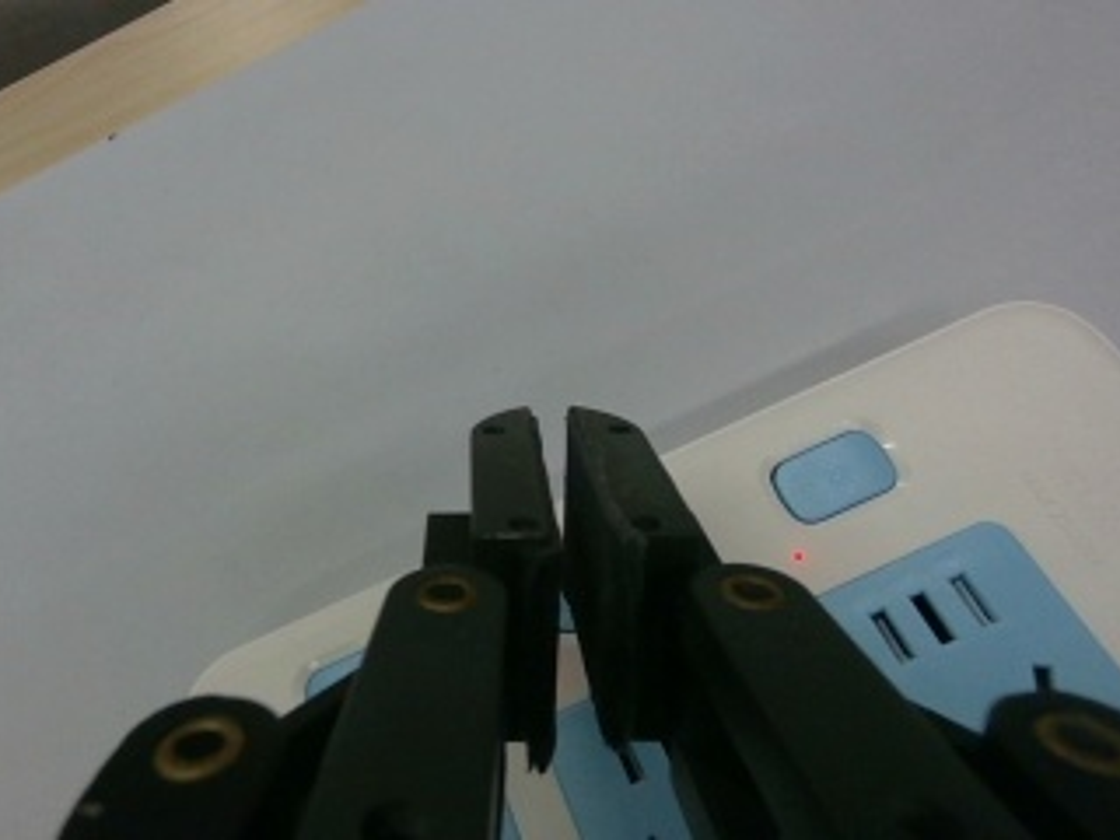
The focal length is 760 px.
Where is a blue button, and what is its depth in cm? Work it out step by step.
Pixel: (834, 477)
Opposite edges: (782, 499), (887, 452)
Span in the image = sqrt((887 - 782)^2 + (499 - 452)^2) = 115 px
Physical span: about 1.9 cm
Distance from the camera = focal length * physical span / span in the image = 760 * 1.9 / 115 = 12.6 cm
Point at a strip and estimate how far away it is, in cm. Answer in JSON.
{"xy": [1009, 456], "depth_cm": 11.8}
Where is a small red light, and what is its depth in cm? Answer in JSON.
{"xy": [799, 554], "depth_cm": 11.8}
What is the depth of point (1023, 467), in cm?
11.7
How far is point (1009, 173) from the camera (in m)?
0.176
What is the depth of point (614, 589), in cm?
7.7
